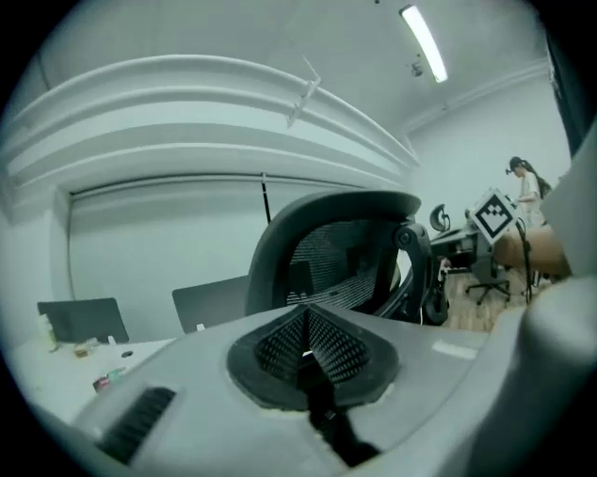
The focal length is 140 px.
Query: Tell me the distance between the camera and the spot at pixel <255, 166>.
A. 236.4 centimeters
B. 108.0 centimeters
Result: B
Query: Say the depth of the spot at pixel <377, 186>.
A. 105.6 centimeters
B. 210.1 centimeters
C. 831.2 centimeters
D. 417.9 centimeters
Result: B
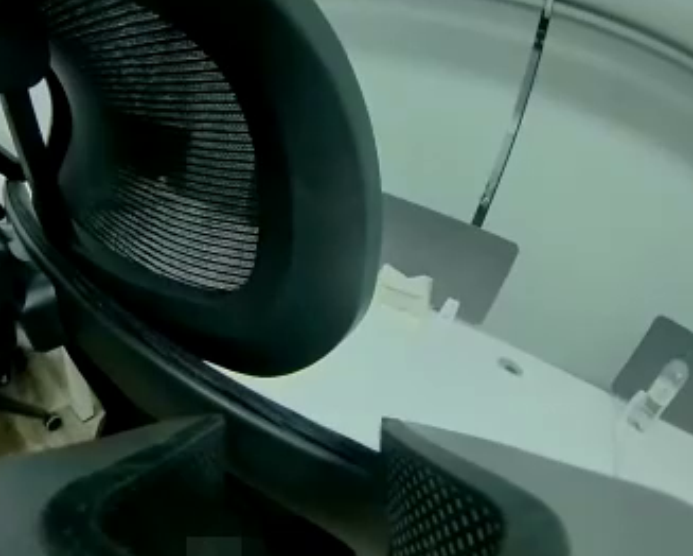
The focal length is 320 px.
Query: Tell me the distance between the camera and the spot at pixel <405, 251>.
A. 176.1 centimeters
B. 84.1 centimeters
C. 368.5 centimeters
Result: B
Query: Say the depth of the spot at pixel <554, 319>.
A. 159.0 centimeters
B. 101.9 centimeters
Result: B
